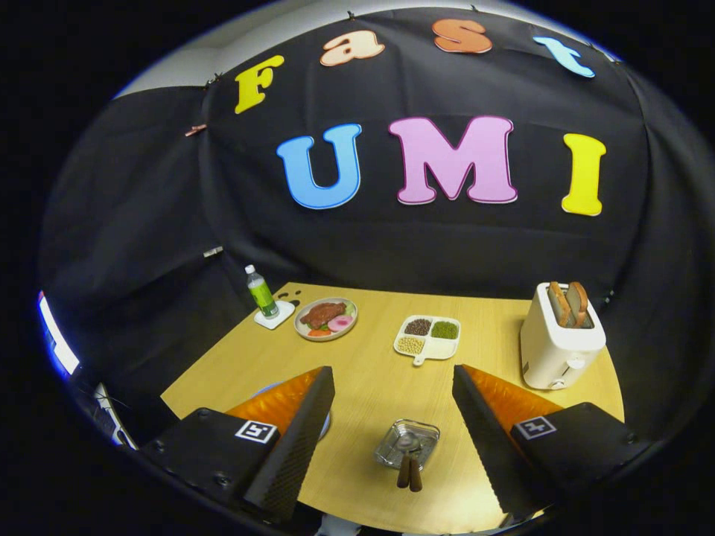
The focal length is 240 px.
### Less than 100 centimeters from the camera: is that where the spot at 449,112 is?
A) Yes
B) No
A)

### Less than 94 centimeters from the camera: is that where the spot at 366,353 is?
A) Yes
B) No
A)

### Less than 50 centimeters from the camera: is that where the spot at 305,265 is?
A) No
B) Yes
A)

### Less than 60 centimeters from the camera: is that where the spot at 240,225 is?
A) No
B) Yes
A)

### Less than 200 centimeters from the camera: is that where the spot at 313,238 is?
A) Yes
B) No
A)

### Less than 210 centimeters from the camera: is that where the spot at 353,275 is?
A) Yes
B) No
A)

